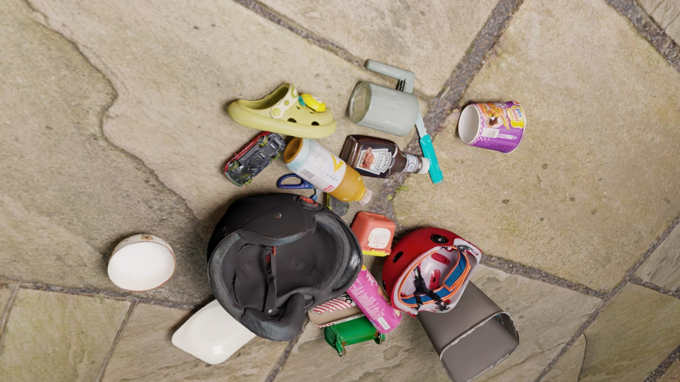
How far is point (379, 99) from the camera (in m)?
0.852
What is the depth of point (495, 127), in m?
0.953
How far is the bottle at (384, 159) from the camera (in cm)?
98.5
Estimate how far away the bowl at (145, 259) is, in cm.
88.3
